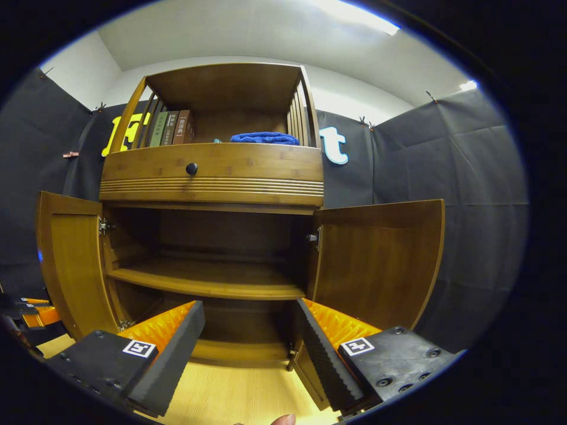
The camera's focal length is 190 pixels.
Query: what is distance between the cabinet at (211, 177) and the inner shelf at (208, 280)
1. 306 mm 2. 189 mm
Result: 2. 189 mm
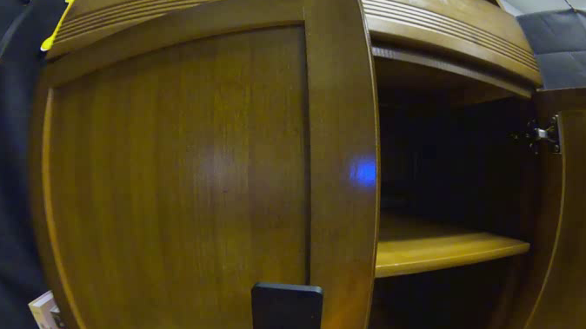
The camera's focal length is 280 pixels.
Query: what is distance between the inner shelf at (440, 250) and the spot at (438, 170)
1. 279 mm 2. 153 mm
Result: 1. 279 mm
